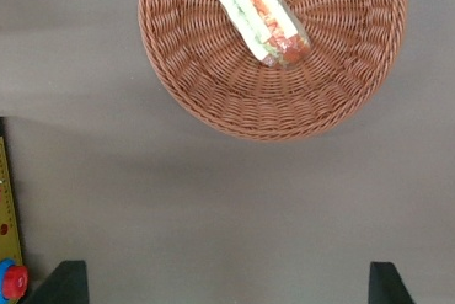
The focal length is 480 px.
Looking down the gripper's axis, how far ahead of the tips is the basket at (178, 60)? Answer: The gripper's remaining advance to be level with the basket at (178, 60) is 41.3 centimeters.
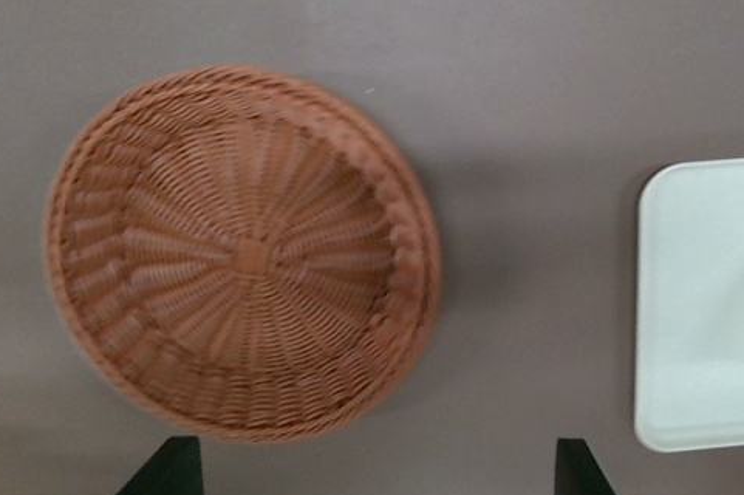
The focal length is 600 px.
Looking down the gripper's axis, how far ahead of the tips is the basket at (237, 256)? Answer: The gripper's remaining advance to be level with the basket at (237, 256) is 32.8 centimeters.
